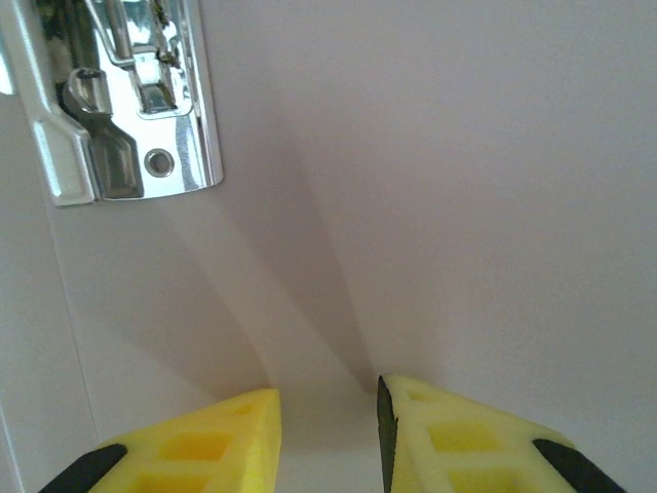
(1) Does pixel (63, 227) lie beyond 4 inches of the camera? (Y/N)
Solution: N
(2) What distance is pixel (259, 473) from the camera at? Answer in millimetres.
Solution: Somewhere near 71 millimetres.
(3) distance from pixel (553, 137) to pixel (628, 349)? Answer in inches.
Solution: Best guess: 2.2 inches.
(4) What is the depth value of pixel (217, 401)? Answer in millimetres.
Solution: 94 millimetres, roughly.
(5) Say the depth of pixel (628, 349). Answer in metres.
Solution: I'd say 0.096 metres.
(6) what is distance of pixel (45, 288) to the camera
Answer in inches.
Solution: 3.4 inches.
